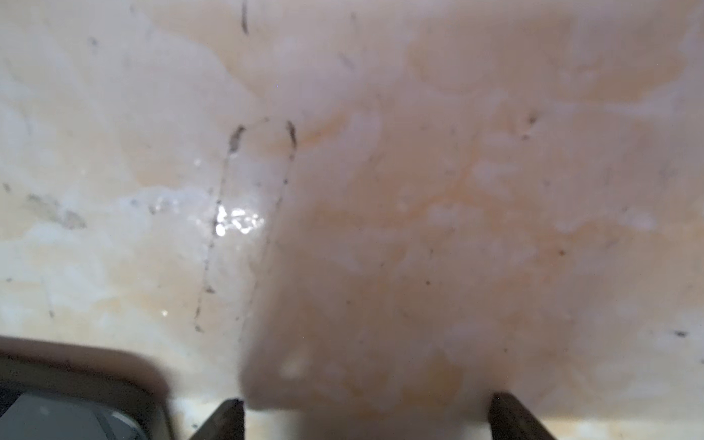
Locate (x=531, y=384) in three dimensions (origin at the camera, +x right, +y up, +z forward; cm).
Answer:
(4.8, -4.2, 8.7)

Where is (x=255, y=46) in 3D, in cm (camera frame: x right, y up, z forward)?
(-1.6, 2.8, 6.0)

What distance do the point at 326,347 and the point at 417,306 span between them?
0.088ft

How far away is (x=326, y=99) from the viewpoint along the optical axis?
6.3cm

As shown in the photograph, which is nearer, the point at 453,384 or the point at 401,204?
the point at 401,204

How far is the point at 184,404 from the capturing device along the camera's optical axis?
10.5 cm

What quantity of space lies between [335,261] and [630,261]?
0.209ft

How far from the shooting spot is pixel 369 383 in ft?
0.30

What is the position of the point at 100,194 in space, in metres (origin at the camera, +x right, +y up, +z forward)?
(-0.054, 0.005, 0.076)

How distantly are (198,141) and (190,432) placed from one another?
92 mm

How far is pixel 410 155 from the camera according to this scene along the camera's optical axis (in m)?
0.07

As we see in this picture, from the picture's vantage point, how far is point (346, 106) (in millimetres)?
63

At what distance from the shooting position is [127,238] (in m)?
0.08

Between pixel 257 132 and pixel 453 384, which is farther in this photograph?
pixel 453 384

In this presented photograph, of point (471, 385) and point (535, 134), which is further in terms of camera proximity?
point (471, 385)

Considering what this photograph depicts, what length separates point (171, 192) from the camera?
0.07m

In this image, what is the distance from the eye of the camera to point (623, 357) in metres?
0.08

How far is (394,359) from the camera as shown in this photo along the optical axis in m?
0.09

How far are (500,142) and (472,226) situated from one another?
0.055 feet

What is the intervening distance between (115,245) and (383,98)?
6.9 centimetres

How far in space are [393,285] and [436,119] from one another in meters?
0.04
